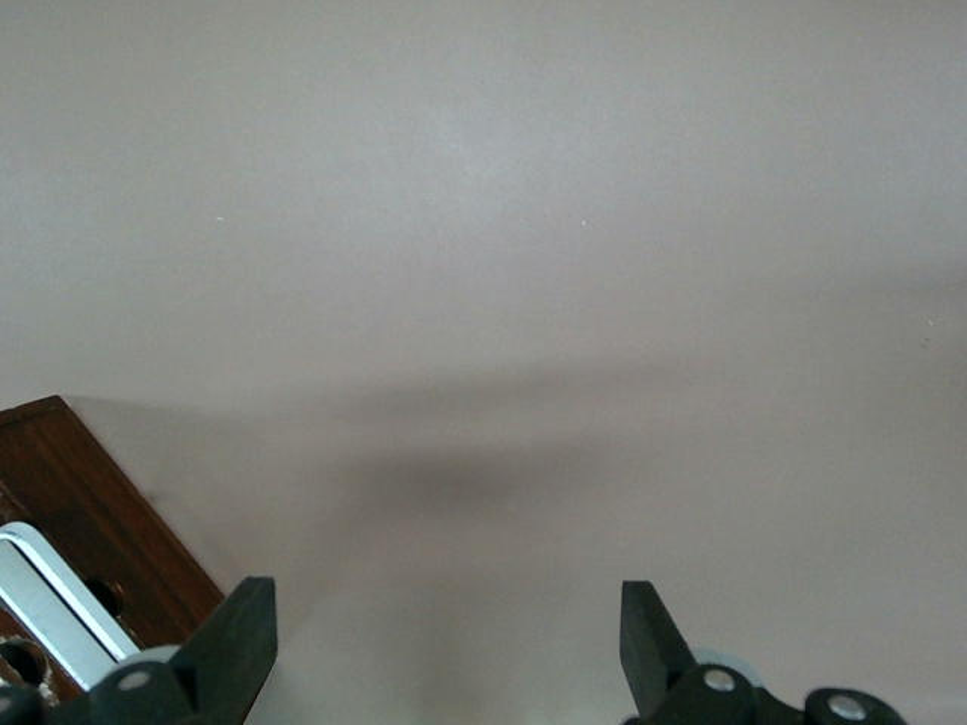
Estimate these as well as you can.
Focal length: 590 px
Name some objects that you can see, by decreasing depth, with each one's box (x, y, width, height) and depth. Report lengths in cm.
- dark brown wooden board: [0, 397, 224, 251], 50.6 cm
- silver metal handle: [0, 523, 141, 167], 42.6 cm

